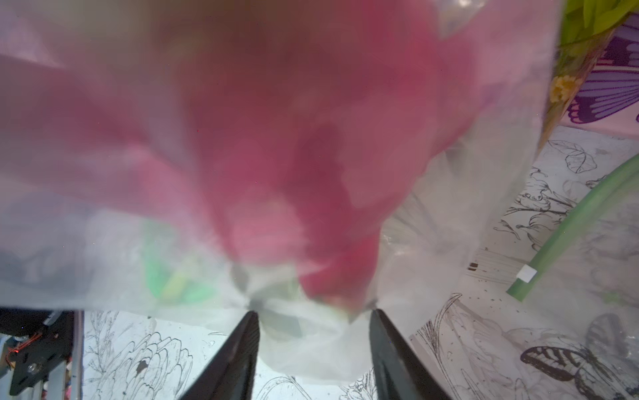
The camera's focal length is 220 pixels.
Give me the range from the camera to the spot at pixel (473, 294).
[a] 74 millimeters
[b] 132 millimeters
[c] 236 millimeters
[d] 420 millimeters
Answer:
c
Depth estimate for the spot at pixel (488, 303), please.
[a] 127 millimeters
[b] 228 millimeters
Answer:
b
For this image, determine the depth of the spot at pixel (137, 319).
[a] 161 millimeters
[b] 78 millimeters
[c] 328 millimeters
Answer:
c
